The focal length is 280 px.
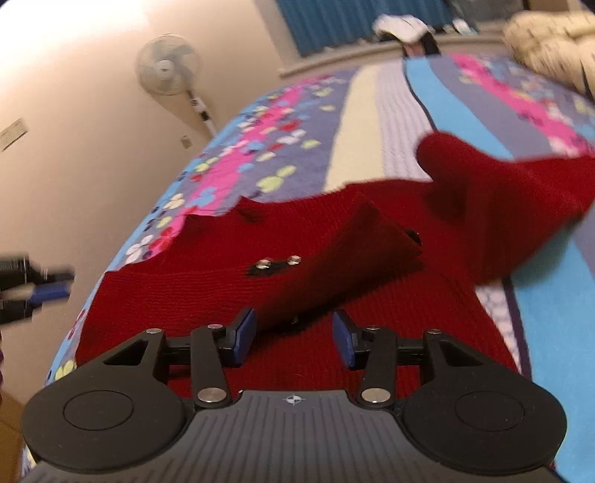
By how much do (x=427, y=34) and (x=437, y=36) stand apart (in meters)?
0.102

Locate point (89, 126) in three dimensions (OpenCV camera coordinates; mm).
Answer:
(-1101, -662, 1089)

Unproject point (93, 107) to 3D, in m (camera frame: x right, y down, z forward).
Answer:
(-1.115, -0.783, 1.096)

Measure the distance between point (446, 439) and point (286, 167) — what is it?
0.501m

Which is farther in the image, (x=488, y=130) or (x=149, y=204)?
(x=149, y=204)

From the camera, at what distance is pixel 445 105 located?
1.634ft

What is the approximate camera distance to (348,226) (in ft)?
0.645

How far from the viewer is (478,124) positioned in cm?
39.4

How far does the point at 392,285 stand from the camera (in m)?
0.221

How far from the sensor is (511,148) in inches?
12.40

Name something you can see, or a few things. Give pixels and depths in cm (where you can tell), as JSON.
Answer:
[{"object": "patterned bedspread", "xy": [282, 123], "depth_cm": 73.7}, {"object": "standing fan", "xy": [168, 67], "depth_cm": 131.3}, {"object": "small red knit garment", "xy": [208, 290]}]

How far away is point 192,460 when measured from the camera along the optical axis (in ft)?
0.121

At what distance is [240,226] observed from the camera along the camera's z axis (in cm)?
37.5

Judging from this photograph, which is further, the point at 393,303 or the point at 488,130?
the point at 488,130

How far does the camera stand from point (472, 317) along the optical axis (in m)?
0.171

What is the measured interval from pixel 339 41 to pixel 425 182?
225.1 cm

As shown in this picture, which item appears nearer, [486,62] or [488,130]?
[488,130]

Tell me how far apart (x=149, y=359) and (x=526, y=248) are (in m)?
0.236
